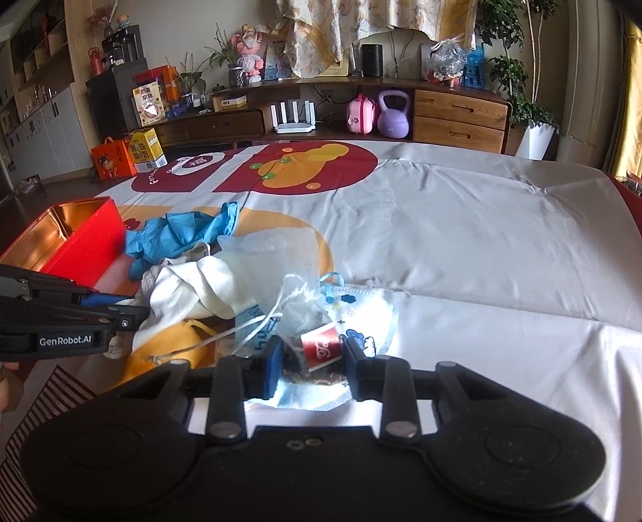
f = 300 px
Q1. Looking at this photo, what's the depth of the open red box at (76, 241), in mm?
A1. 240 mm.

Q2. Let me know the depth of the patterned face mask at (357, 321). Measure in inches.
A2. 7.4 in.

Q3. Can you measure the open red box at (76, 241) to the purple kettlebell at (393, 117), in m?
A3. 1.529 m.

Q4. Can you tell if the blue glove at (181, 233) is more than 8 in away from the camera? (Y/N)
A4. Y.

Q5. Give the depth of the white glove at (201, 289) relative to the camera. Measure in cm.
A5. 19.0 cm.

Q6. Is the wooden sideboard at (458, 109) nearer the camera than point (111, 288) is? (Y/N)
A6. N.

